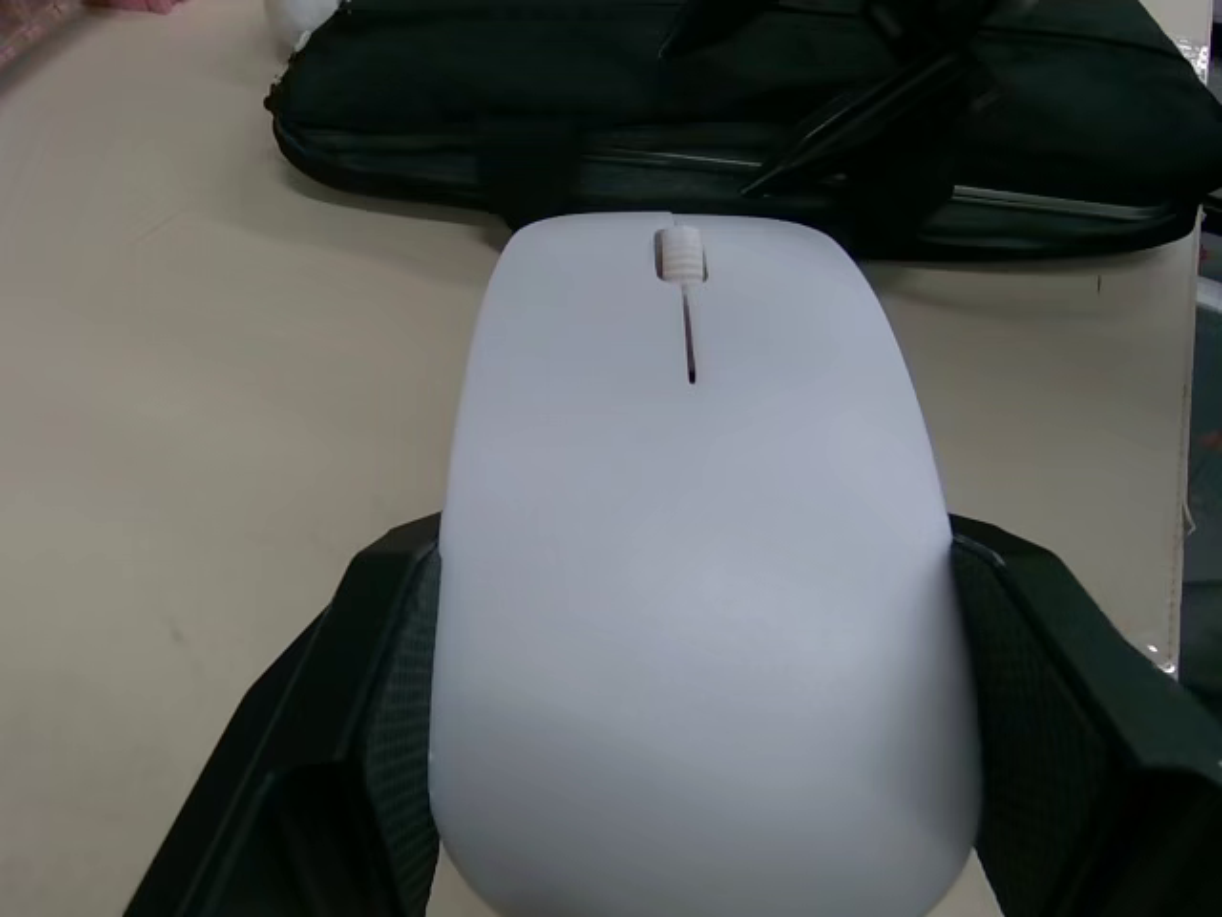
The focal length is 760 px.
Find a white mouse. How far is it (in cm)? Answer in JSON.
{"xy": [707, 707], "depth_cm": 6.9}
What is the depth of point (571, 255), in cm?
11.3
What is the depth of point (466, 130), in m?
0.285
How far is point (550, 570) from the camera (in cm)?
7.6
